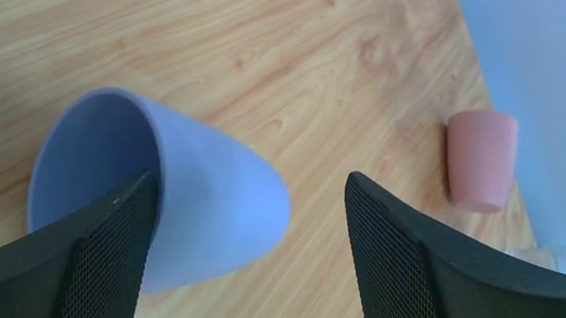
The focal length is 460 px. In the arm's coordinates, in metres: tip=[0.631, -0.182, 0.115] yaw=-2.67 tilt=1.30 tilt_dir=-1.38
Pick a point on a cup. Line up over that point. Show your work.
Cup: at (192, 200)
Where the gripper would land: (200, 192)
Error right in the picture ≈ -0.004 m
Error up in the picture ≈ -0.004 m
Picture right, in the arm's axes = (cos(yaw), sin(yaw)) = (cos(-2.67), sin(-2.67)) = (-0.891, -0.454)
Picture up, in the arm's axes = (-sin(yaw), cos(yaw)) = (0.454, -0.891)
Move = error right · picture right + error up · picture up = -0.004 · (-0.891, -0.454) + (-0.004) · (0.454, -0.891) = (0.002, 0.005) m
New position = tip + move = (0.631, -0.182) + (0.002, 0.005) = (0.633, -0.177) m
Distance to move = √(0.002² + 0.005²) = 0.005 m
Lined up to begin with (within 0.02 m)? 0.005 < 0.02, so yes
